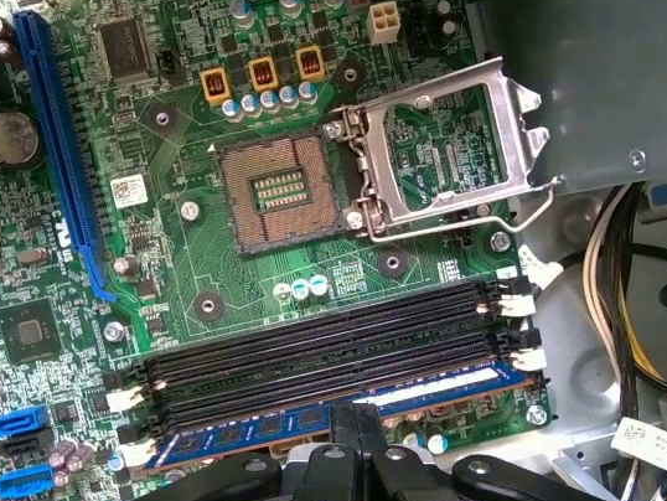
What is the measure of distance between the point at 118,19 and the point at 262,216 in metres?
0.094

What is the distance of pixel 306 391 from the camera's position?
189 millimetres

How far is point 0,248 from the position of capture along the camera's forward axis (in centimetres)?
18.9

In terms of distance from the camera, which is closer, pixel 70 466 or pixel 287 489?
pixel 287 489

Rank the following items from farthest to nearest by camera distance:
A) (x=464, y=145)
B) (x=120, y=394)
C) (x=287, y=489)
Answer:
(x=464, y=145)
(x=120, y=394)
(x=287, y=489)

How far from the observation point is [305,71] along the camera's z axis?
187mm

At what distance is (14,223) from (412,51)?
171 mm

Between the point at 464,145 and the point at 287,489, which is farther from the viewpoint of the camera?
the point at 464,145

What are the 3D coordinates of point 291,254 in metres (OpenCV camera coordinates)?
(-0.017, 0.002, 0.194)

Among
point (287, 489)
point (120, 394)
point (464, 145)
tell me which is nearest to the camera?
point (287, 489)

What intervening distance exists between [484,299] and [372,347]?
47mm

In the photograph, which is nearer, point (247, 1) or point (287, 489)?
point (287, 489)

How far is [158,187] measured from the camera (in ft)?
0.628

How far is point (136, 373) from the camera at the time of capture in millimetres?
177

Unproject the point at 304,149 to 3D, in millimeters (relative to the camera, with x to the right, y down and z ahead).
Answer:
(-11, -39, 191)

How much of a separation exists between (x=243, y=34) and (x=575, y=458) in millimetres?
220

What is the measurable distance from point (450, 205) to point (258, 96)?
8.4cm

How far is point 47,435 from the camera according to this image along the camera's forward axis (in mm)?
188

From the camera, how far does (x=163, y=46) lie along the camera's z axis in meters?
0.190

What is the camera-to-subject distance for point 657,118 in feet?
0.398

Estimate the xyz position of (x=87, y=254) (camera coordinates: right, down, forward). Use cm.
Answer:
(-9.1, 0.2, 17.8)

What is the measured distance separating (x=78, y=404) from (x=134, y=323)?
0.041 m

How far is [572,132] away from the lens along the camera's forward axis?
15.8 cm
